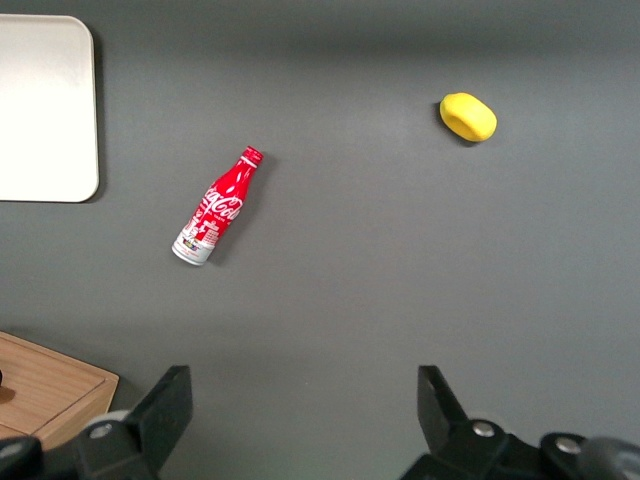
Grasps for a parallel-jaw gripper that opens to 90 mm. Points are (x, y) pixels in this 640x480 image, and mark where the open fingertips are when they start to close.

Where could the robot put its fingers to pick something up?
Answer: [[445, 140], [484, 98]]

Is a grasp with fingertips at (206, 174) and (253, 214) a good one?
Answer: Yes

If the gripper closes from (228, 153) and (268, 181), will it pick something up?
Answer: No

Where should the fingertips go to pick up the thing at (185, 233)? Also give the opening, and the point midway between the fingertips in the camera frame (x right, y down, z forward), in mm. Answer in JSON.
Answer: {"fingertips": [[202, 191], [244, 217]], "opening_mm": 70, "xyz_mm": [-145, -52, 553]}

